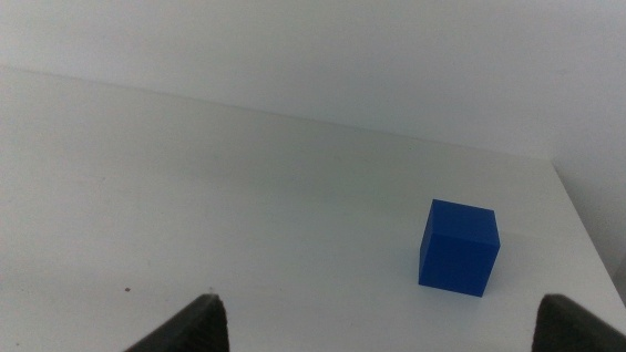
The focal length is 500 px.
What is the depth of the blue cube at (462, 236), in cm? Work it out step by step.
Real size ≈ 6.7 cm
Opposite edges: (451, 290), (469, 206)
Size in pixels = √((469 − 451)² + (290 − 206)²) = 86 px
Distance from the camera = focal length × real size ÷ size in pixels = 500 × 6.7 ÷ 86 = 39.0 cm
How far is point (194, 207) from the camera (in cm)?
43.2
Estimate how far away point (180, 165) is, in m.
0.491
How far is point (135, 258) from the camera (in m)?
0.366
